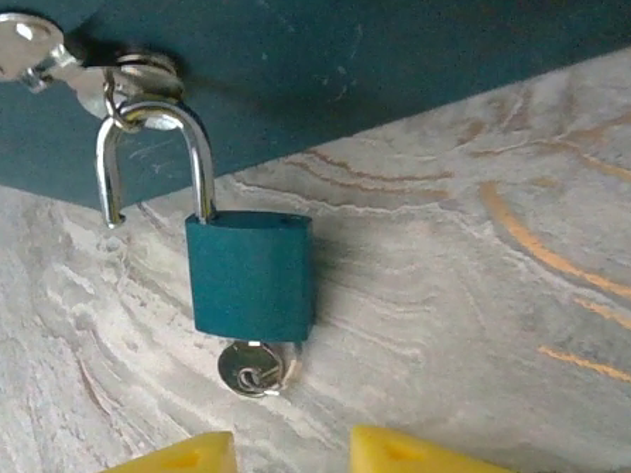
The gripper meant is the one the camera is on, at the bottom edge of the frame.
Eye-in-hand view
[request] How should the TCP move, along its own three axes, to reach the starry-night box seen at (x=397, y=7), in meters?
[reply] right: 0.015 meters, up: 0.069 meters, forward: 0.017 meters
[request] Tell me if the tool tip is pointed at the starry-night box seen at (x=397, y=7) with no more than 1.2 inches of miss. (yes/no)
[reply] no
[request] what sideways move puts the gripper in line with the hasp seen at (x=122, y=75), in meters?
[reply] left: 0.028 meters
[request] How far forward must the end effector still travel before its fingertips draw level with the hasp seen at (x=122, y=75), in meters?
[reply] roughly 0.024 meters
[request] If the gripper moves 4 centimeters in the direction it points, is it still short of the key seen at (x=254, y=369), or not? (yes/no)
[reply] no
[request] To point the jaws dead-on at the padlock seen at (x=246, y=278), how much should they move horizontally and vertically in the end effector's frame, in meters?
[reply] left: 0.009 meters, up: 0.022 meters
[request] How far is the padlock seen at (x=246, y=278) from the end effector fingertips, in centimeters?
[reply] roughly 3.3 centimeters
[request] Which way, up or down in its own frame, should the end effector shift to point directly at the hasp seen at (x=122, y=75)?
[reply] up
